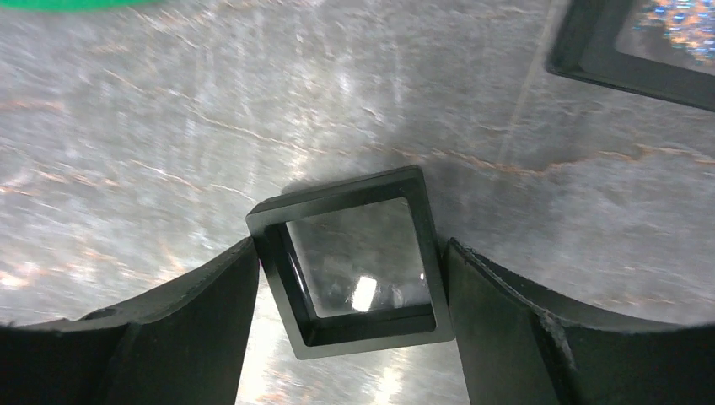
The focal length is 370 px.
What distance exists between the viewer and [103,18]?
160mm

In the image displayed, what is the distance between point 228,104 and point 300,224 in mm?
61

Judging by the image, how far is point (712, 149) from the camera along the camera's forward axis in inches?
4.68

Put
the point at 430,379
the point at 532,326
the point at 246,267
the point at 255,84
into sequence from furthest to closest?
the point at 430,379 > the point at 255,84 > the point at 246,267 > the point at 532,326

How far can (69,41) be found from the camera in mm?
168

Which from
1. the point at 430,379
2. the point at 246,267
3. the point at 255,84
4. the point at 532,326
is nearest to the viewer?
the point at 532,326

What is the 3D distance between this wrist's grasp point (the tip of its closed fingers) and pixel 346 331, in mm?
38

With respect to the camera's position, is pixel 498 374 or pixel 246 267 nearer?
pixel 498 374

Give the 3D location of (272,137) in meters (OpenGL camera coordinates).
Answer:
(-0.036, 0.028, -0.157)

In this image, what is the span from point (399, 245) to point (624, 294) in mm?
89

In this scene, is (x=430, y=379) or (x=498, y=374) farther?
(x=430, y=379)

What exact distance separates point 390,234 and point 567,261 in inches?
2.75

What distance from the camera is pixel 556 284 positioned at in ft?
0.479

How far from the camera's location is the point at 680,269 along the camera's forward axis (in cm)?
13.3

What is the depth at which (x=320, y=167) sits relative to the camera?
0.511ft

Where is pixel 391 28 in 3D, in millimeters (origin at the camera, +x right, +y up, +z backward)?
(13, 64, -132)

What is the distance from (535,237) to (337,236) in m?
0.080

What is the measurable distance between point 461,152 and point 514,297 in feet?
0.222

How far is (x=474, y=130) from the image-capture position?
13.6 cm

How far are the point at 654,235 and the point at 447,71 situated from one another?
0.316ft

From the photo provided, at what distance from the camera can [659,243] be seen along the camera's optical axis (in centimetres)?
13.2

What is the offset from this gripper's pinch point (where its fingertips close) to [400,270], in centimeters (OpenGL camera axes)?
(2.1, -1.2, -0.8)

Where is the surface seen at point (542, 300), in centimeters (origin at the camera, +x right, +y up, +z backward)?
(4.3, -2.2, -8.3)

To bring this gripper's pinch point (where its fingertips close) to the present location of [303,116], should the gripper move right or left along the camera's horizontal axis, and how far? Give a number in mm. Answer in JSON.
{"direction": "left", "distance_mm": 20}

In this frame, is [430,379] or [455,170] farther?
[430,379]

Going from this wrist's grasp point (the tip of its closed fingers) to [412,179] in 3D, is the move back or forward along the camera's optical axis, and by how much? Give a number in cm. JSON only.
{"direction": "back", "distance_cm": 2.4}

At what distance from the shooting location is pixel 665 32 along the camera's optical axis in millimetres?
96
